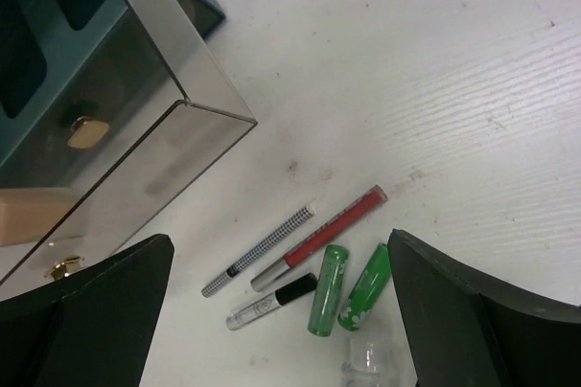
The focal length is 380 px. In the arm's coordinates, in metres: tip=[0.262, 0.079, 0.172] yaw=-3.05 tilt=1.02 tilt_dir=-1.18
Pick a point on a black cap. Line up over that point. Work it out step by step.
Black cap: pixel (304, 284)
Spot straight below the gripper: (374, 229)
Offset right in the image ≈ -0.055 m
Offset up in the image ≈ -0.043 m
Image right, in the arm's axes = (cos(yaw), sin(yaw)) = (cos(-3.05), sin(-3.05)) = (-0.996, -0.091)
Image up, in the arm's axes = (-sin(yaw), cos(yaw)) = (0.091, -0.996)
Move = offset right × image right + offset up × image up = -0.055 × (-0.996, -0.091) + (-0.043) × (0.091, -0.996) = (0.051, 0.048) m
Target = tip + move = (0.262, 0.079) + (0.051, 0.048) = (0.313, 0.127) m
Length of the move = √(0.051² + 0.048²) = 0.070 m
Lined up before the move (within 0.02 m)? 0.070 ≥ 0.02, so no
